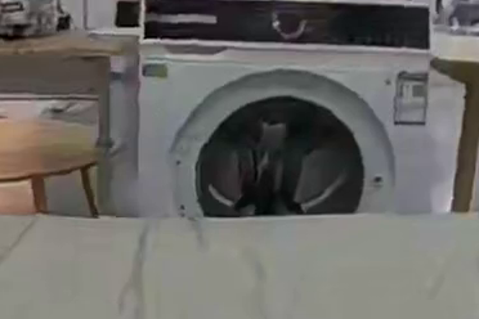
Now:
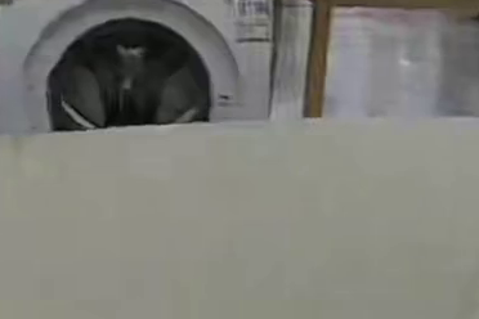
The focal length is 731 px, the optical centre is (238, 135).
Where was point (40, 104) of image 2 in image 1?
[188, 181]
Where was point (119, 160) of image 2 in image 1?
[314, 253]
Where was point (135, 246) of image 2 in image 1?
out of view
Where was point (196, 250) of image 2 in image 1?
out of view
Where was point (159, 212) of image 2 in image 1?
[375, 315]
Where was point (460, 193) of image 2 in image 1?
out of view
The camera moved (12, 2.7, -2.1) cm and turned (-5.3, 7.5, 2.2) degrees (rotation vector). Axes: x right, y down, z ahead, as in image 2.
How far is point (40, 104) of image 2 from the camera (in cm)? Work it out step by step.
Same point in image 1: (188, 181)
Lens distortion: too large to triangulate
Estimated depth ≈ 149.4 cm
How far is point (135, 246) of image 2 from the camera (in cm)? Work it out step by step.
Same point in image 1: out of view, so can't triangulate
Estimated depth ≈ 62.5 cm
